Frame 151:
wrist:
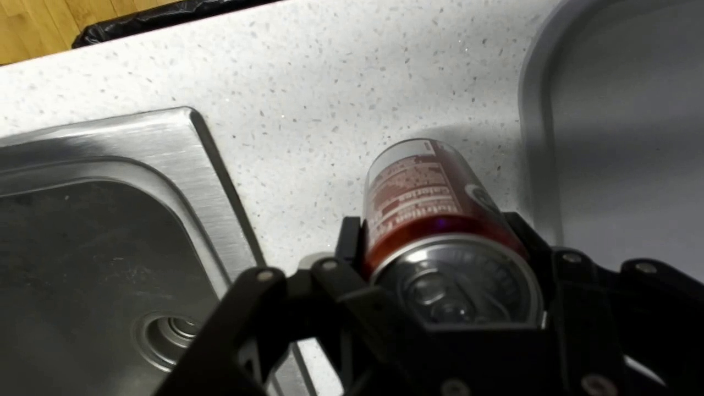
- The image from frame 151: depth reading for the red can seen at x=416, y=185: 0.15 m
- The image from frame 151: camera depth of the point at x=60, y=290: 0.49 m
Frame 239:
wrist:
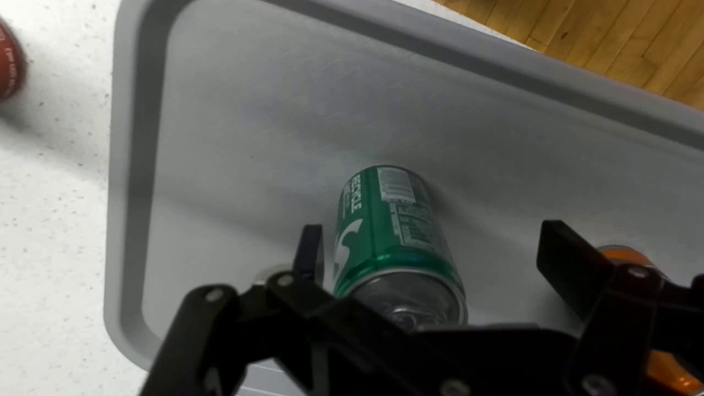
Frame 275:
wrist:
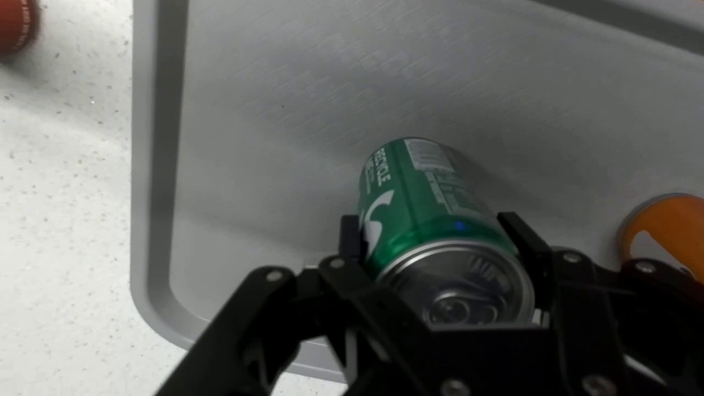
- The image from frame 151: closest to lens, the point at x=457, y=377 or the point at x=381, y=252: The point at x=457, y=377
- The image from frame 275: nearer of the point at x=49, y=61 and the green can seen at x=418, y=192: The green can seen at x=418, y=192
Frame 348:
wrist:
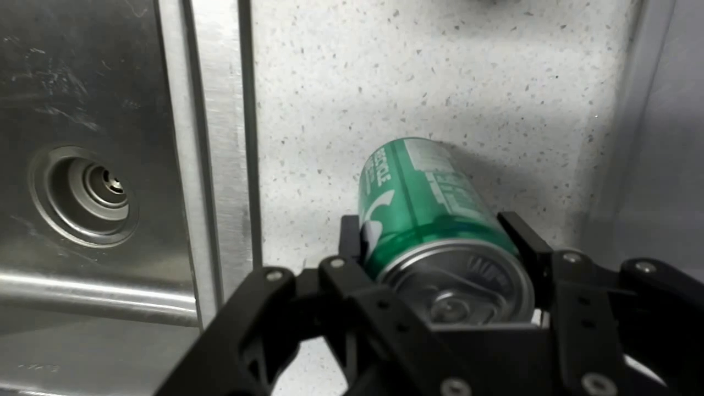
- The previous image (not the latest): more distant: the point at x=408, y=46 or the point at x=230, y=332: The point at x=408, y=46
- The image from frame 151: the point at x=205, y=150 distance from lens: 0.25 m
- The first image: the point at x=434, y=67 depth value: 0.22 m
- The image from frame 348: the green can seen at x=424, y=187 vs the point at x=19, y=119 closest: The green can seen at x=424, y=187
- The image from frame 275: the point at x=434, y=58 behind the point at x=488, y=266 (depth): 0.08 m
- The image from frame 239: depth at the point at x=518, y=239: 0.27 m
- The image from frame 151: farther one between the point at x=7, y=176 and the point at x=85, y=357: The point at x=85, y=357
